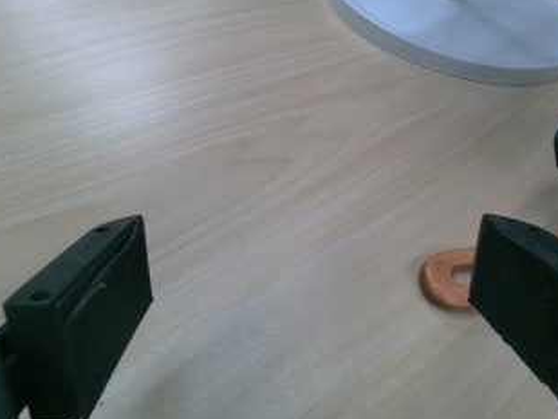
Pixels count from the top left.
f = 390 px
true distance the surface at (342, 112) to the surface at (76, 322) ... 19 cm
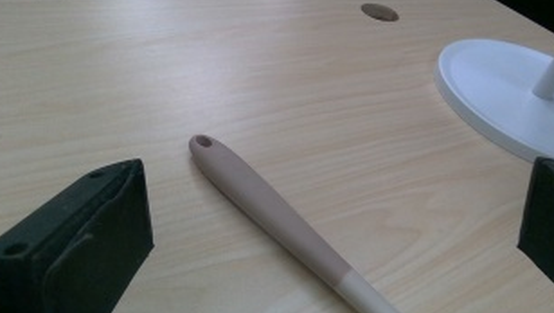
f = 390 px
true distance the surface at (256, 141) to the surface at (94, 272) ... 21 cm
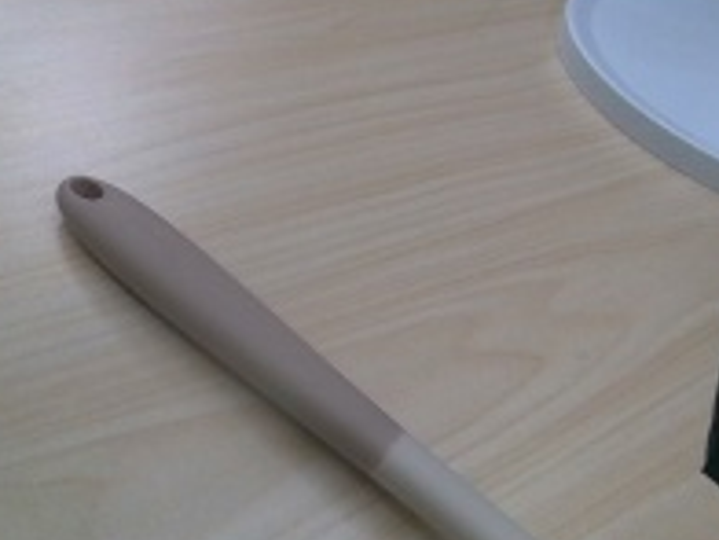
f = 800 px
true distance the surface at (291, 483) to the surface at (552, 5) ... 32 cm
